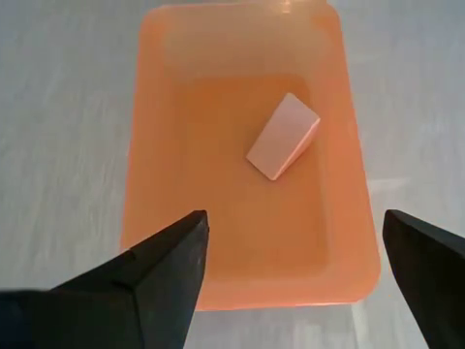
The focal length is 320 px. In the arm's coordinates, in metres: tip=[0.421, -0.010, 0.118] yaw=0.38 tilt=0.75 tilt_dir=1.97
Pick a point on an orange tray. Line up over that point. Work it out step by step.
Orange tray: pixel (229, 56)
Where the gripper would land: (281, 266)
Error right in the image ≈ -0.038 m
Error up in the image ≈ 0.152 m
Image right, in the arm's axes = (cos(yaw), sin(yaw)) = (cos(0.38), sin(0.38)) = (0.929, 0.371)
Image up, in the arm's axes = (-sin(yaw), cos(yaw)) = (-0.371, 0.929)
Move = error right * image right + error up * image up = -0.038 * (0.929, 0.371) + 0.152 * (-0.371, 0.929) = (-0.092, 0.127) m
Goal = tip + move = (0.421, -0.010) + (-0.092, 0.127) = (0.329, 0.117) m
Distance to move = sqrt((-0.092)^2 + 0.127^2) = 0.157 m
Already lined up (within 0.02 m)? 0.157 >= 0.02, so no
